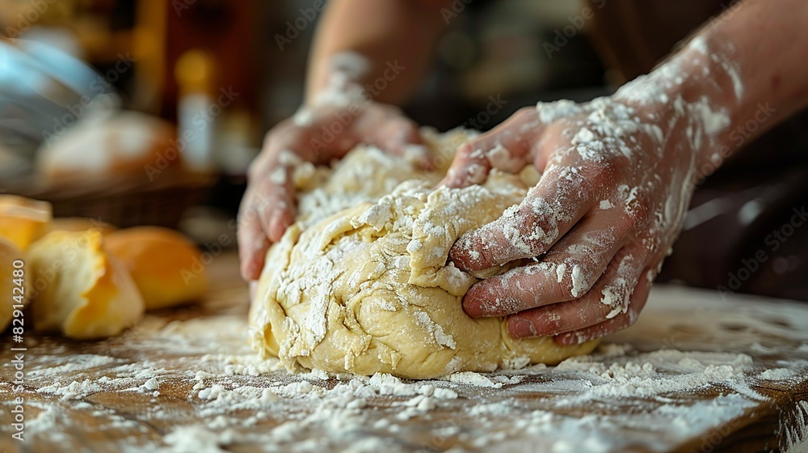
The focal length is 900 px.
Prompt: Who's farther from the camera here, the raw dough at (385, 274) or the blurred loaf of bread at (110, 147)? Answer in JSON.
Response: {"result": "blurred loaf of bread"}

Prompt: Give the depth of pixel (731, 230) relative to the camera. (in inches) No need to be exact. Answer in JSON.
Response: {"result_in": 38}

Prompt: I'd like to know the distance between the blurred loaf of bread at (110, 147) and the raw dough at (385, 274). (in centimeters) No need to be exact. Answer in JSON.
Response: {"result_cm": 62}

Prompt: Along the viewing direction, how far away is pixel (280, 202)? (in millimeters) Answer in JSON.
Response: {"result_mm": 701}

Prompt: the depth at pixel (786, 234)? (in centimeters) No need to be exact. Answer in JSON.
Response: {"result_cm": 92}

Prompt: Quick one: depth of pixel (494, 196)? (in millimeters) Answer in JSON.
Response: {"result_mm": 636}

